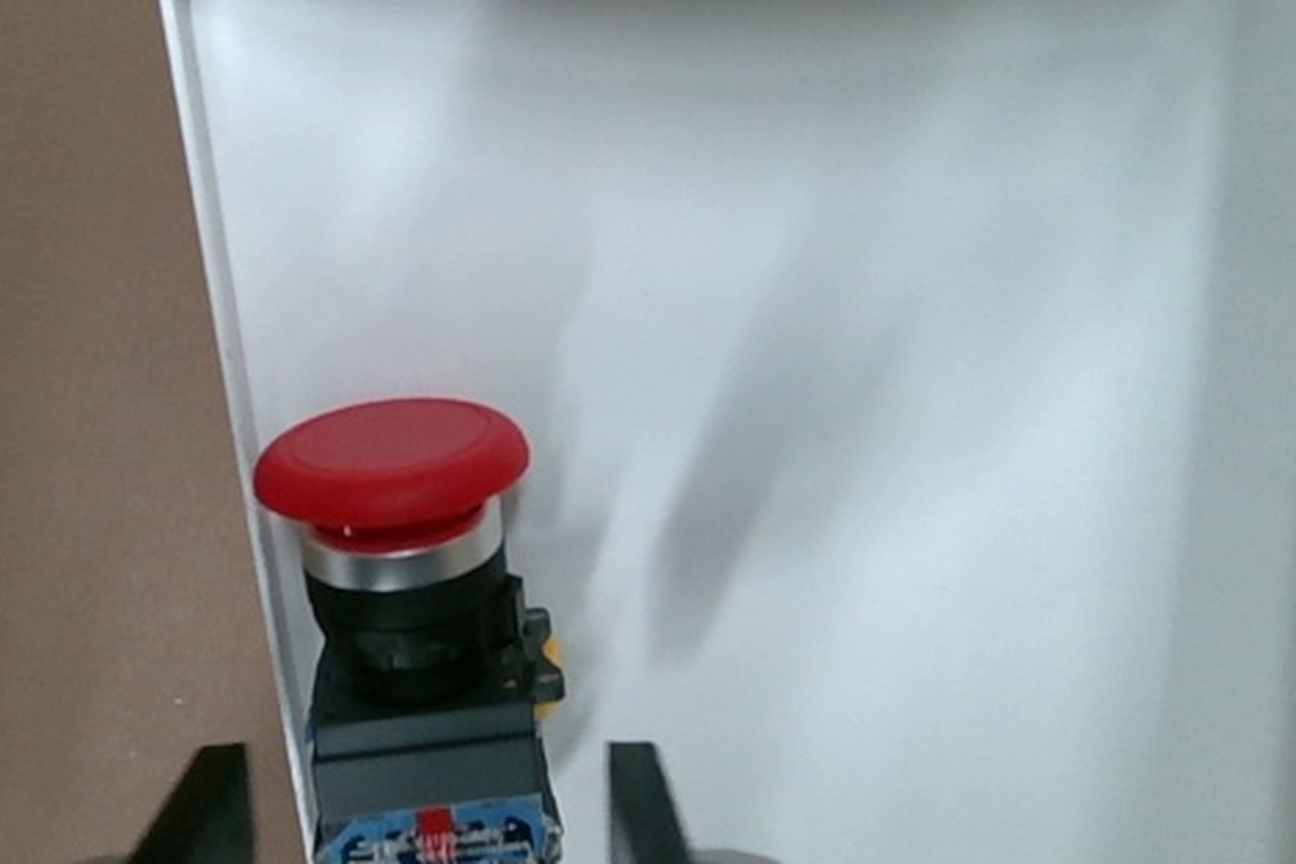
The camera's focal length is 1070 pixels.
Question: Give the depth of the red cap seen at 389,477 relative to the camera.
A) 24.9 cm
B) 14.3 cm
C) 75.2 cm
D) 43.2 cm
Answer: B

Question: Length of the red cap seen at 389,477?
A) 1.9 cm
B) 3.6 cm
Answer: B

